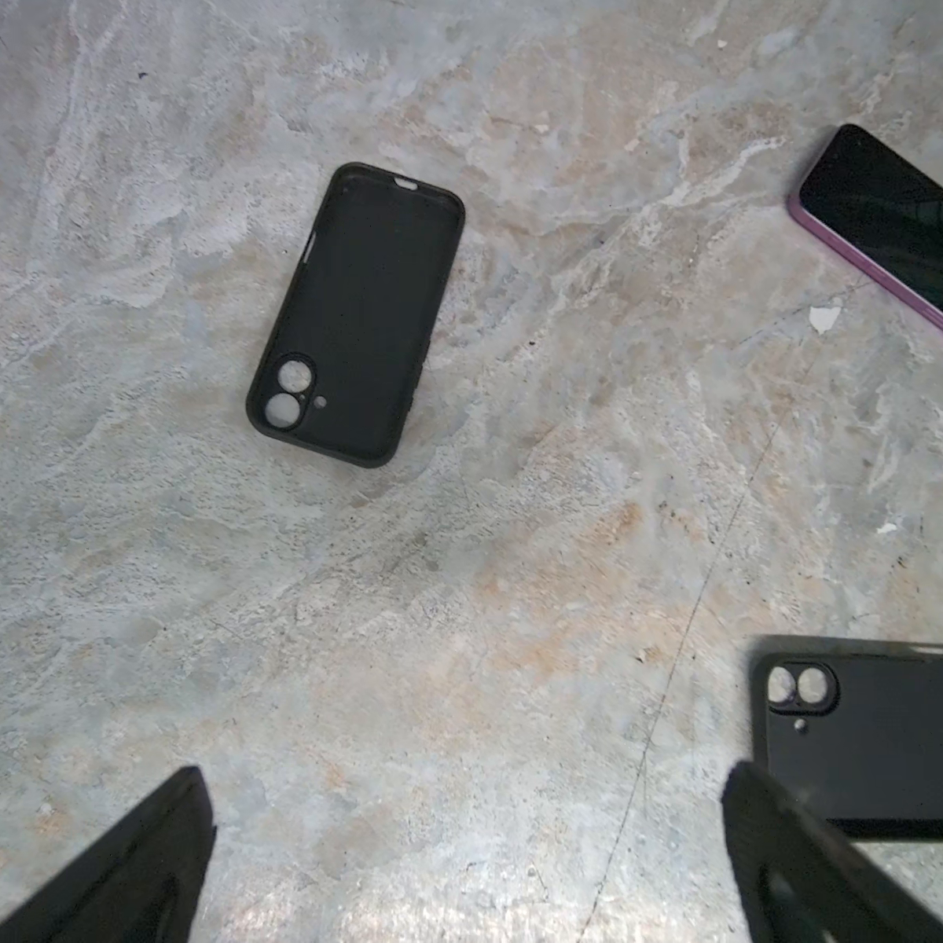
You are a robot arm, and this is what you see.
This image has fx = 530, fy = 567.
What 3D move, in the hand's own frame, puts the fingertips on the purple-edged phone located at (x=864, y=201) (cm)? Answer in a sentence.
Go 23.5cm to the right, 8.8cm up and 27.5cm forward.
